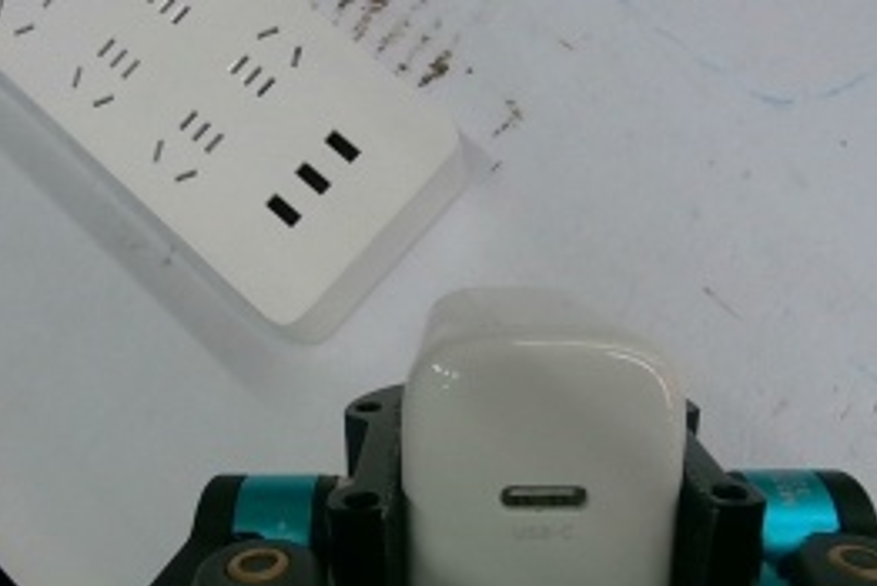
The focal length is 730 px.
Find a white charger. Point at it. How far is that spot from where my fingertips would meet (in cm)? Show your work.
Where the fingertips would meet: pixel (495, 443), depth ≈ 11.2 cm
White charger: pixel (543, 403), depth ≈ 8.1 cm
Forward = object depth - fingertip depth = 8.1 - 11.2 = -3.1 cm
Right of the fingertips ≈ 0.3 cm
Down from the fingertips ≈ -0.6 cm
Straight-line distance = √(forward² + right² + down²) = √((-3.1)² + 0.3² + (-0.6)²) = 3.2 cm
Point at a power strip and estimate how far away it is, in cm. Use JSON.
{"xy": [289, 159], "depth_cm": 23.3}
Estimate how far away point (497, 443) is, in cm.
8.3
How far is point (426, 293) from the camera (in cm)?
25.2
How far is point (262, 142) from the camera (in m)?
0.23
